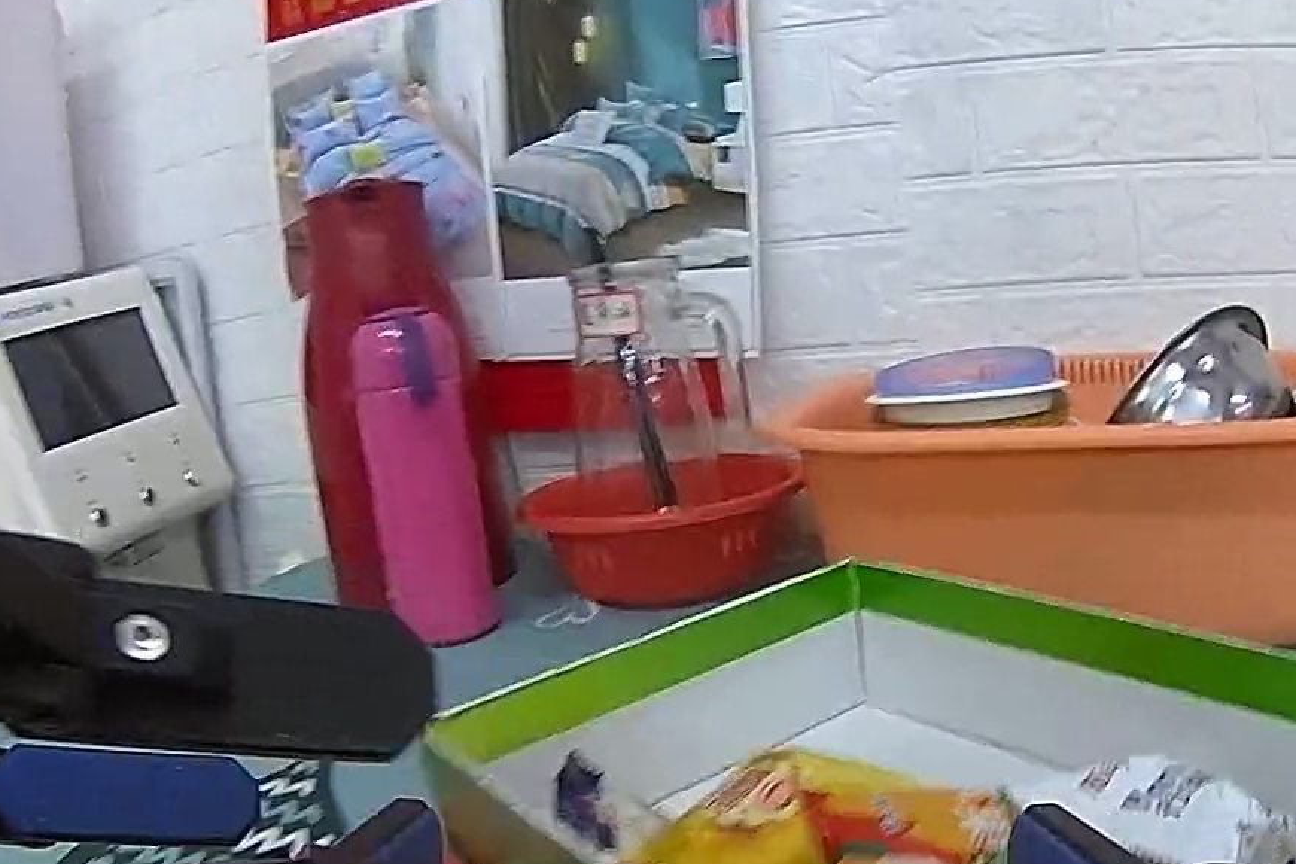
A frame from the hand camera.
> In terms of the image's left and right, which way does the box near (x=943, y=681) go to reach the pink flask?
left
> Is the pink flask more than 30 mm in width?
yes
